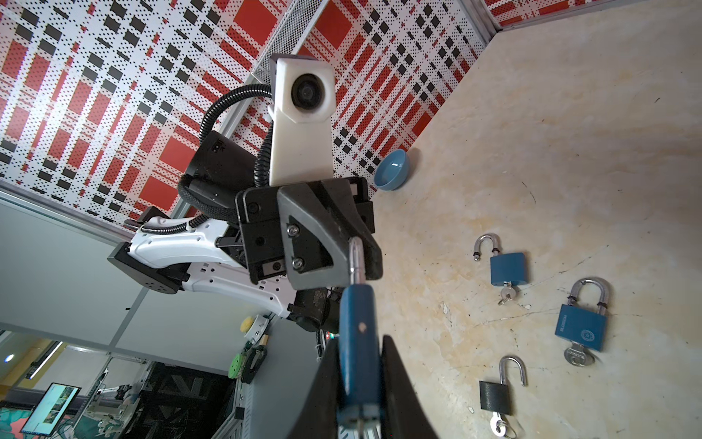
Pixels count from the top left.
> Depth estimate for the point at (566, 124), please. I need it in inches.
15
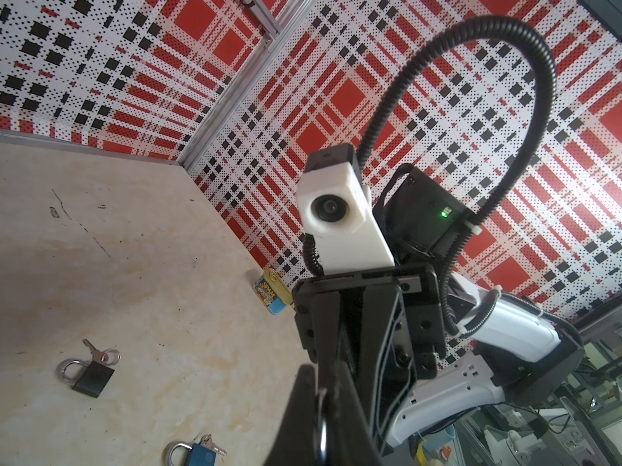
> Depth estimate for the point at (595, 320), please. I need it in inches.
22
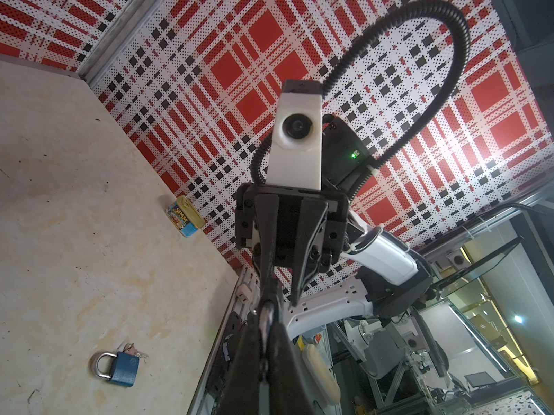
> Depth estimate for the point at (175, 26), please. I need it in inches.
25
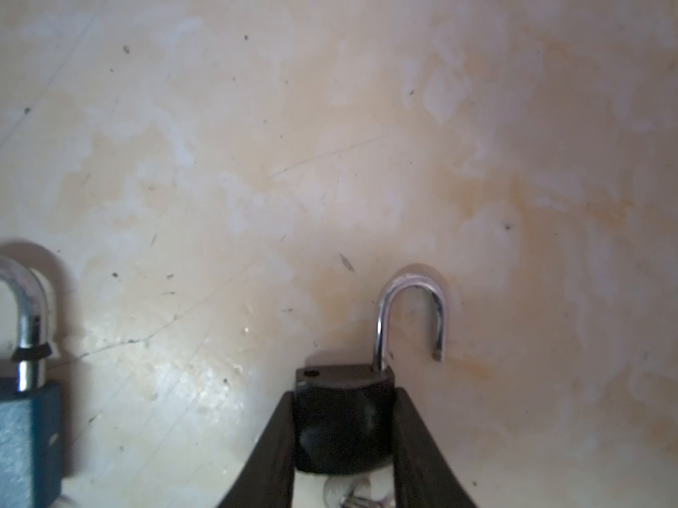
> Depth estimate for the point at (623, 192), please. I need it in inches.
4
